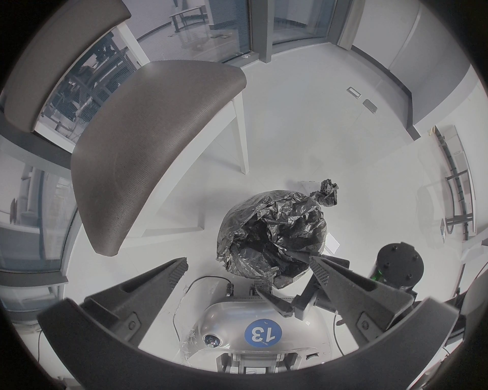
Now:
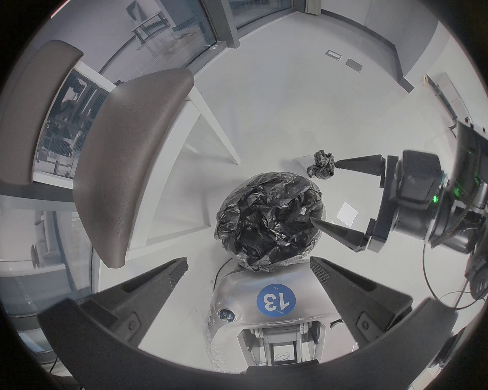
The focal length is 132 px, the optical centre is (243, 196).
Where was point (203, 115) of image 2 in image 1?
[237, 119]
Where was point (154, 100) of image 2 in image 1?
[203, 88]
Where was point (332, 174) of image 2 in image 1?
[335, 203]
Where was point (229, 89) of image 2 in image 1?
[251, 100]
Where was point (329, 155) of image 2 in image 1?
[335, 185]
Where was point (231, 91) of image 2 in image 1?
[253, 103]
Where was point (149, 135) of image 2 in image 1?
[191, 121]
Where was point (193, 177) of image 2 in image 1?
[197, 175]
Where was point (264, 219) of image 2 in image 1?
[269, 233]
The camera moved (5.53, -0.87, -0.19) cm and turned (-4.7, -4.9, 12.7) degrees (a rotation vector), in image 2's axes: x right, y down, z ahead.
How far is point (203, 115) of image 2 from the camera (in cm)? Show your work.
In image 1: (237, 119)
Lens distortion: too large to triangulate
Depth by eye: about 24.7 cm
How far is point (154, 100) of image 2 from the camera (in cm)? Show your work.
In image 1: (203, 88)
Lens distortion: too large to triangulate
Depth by eye: about 14.9 cm
